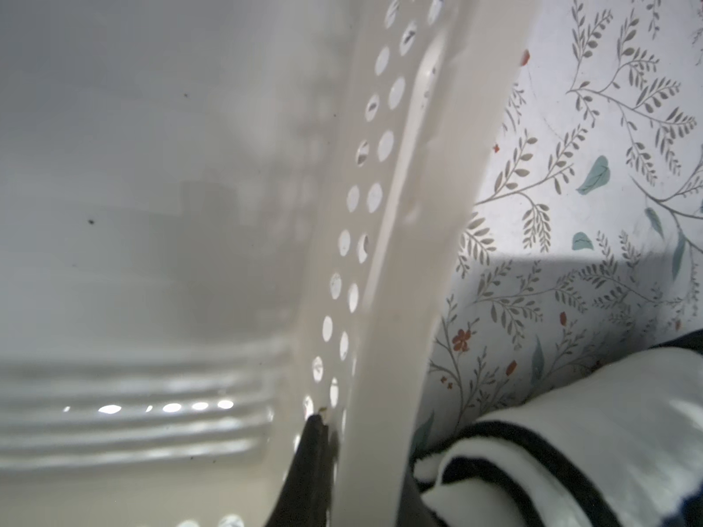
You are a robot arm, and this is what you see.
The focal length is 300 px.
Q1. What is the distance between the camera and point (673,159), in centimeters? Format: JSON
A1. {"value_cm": 21.6}

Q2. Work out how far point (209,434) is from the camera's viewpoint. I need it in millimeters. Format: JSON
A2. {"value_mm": 127}

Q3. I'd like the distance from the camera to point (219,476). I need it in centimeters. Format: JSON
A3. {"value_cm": 13.2}

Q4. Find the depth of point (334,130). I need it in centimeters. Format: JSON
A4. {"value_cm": 12.0}

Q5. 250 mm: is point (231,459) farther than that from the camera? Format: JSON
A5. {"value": false}

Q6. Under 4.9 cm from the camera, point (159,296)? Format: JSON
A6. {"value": false}

